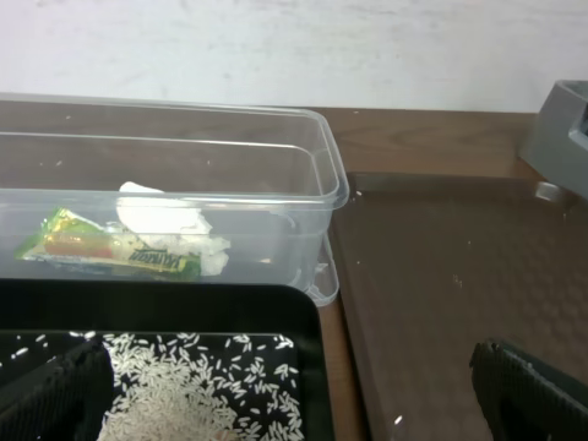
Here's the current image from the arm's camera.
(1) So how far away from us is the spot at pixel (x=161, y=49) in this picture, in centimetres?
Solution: 51.6 cm
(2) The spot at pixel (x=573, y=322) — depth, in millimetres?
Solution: 308 mm
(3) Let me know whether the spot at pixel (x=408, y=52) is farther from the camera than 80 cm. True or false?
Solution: false
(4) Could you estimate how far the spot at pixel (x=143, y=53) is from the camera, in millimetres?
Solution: 515 mm
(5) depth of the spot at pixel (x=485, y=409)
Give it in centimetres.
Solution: 8.8 cm
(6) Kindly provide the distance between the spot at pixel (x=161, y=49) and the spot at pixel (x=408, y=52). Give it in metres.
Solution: 0.343 m
